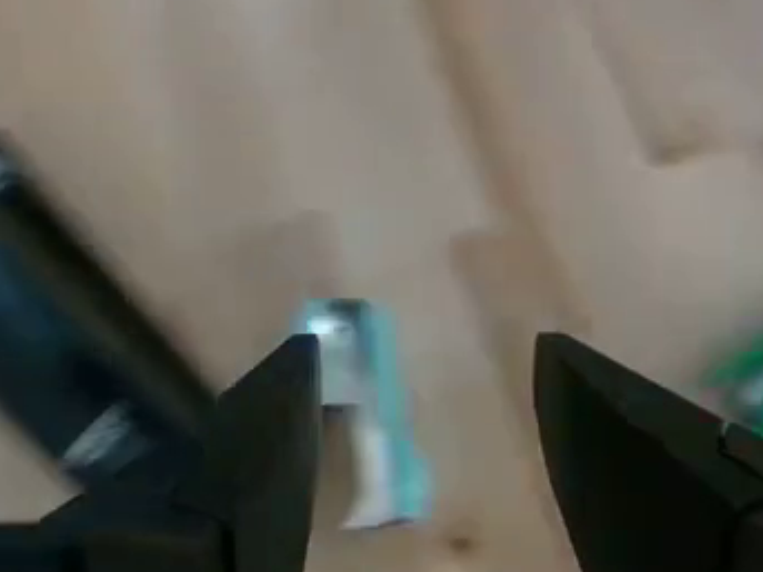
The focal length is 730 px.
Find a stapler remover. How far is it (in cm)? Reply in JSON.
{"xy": [368, 437], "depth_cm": 15.7}
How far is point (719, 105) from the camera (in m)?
0.187
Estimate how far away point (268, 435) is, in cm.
7.3
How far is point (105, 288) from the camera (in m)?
0.185
